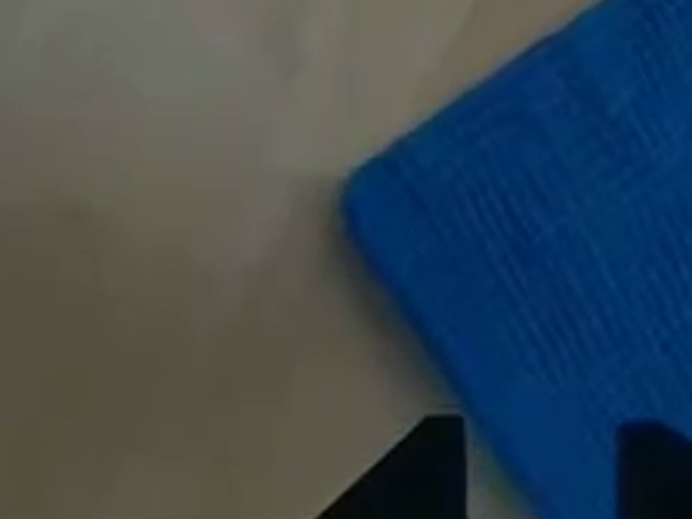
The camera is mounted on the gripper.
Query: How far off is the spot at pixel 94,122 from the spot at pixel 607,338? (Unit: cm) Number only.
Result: 7.1
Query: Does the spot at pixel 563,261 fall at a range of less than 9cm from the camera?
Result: no
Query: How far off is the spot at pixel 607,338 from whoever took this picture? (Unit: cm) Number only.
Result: 13.3
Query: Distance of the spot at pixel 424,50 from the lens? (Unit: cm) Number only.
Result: 12.5
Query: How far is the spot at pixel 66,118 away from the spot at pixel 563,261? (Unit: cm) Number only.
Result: 6.4
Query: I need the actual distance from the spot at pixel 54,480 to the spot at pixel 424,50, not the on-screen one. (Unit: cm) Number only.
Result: 6.7
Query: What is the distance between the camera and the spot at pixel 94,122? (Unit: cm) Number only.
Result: 11.4
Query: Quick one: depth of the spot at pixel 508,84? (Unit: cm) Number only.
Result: 12.7
